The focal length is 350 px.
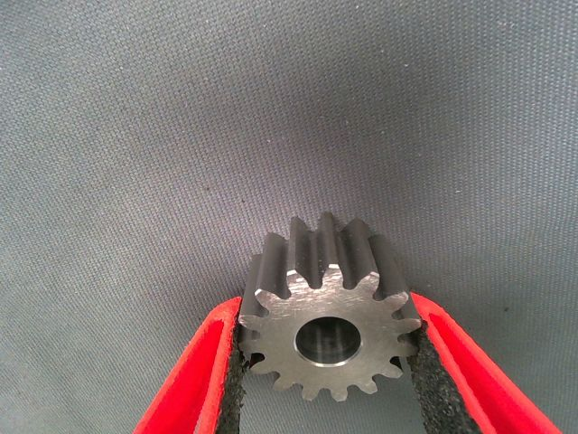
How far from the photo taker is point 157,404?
0.062m

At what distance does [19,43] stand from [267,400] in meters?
0.125

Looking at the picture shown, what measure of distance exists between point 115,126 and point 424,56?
72 mm

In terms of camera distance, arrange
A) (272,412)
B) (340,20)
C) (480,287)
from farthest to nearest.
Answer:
(272,412), (480,287), (340,20)

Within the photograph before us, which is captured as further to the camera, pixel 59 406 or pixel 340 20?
pixel 59 406

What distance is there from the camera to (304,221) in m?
0.092

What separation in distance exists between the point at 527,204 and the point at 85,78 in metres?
0.111

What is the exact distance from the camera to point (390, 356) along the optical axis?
0.079 meters

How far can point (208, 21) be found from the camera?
0.234 feet

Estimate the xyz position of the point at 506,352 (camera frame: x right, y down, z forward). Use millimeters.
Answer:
(69, 41, 111)

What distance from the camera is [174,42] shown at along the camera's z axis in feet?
0.241

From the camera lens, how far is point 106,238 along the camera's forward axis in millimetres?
96

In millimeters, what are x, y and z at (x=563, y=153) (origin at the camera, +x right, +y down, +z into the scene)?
(65, -17, 82)

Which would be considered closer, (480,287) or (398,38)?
(398,38)

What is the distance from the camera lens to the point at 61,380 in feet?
0.407

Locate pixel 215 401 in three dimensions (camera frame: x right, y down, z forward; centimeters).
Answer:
(-1.3, 3.2, 6.1)

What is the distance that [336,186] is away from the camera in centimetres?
8.7

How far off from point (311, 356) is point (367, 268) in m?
0.026

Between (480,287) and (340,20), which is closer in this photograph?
(340,20)

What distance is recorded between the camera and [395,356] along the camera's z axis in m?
0.083

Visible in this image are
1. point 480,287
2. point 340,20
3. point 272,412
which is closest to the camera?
point 340,20

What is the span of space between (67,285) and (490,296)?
0.126m

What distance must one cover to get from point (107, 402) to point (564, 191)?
0.532 ft
